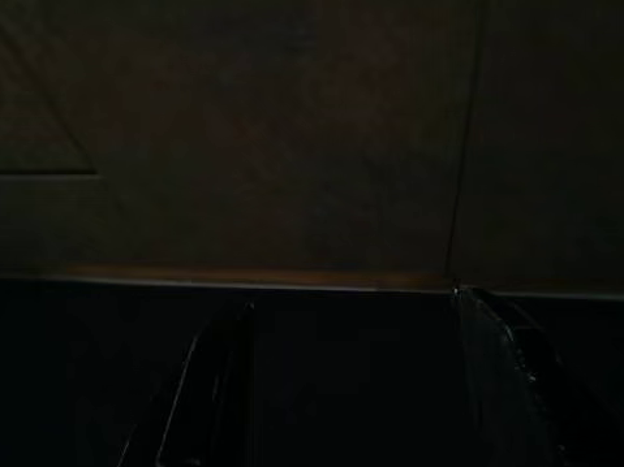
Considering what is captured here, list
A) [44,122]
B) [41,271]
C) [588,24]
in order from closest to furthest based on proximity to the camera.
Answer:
[588,24], [44,122], [41,271]

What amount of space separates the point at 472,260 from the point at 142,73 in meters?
0.514

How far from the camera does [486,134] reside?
572 millimetres

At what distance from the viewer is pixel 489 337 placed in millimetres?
88

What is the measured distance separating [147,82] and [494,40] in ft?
1.176

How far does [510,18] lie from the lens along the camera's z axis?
18.20 inches

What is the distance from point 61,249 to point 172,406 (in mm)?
907

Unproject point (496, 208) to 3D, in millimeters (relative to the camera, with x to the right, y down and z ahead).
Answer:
(238, -33, 670)

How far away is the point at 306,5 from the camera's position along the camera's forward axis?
0.475 meters

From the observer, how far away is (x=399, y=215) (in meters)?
0.705

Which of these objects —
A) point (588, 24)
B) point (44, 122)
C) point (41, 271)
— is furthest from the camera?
point (41, 271)

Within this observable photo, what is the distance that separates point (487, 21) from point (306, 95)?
192mm

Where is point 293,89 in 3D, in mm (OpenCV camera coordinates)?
(-19, -154, 553)

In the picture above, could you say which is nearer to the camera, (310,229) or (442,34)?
(442,34)

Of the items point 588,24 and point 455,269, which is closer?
point 588,24

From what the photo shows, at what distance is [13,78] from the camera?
58.7 centimetres

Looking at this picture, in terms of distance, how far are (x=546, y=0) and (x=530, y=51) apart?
50mm

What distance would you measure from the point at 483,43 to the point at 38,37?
44.6 cm

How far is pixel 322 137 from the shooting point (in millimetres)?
604

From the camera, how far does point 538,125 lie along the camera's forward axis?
0.553 meters

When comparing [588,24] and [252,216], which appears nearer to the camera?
[588,24]

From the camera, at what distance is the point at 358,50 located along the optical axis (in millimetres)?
505

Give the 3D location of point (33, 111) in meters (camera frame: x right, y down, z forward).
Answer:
(-0.332, -0.146, 0.625)
